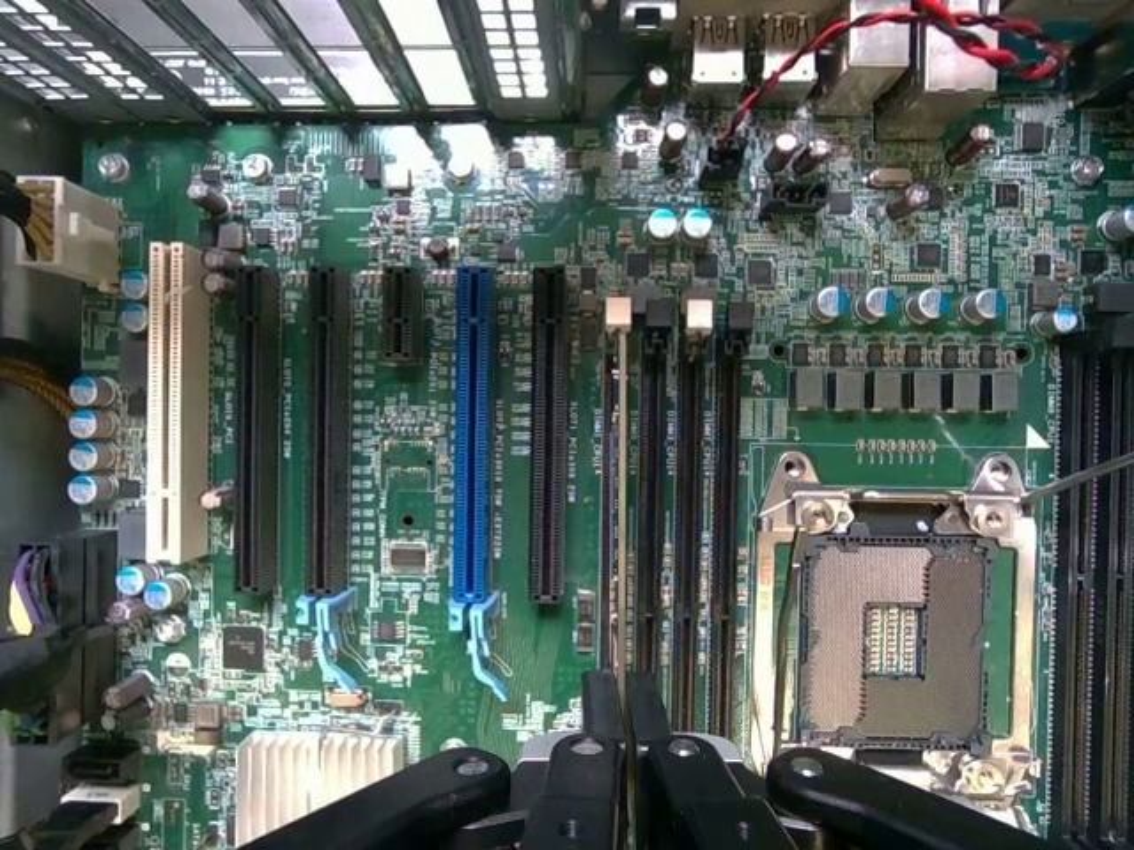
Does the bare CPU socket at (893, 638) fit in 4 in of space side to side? yes
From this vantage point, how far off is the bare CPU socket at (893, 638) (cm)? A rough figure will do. I'd estimate 19 cm.
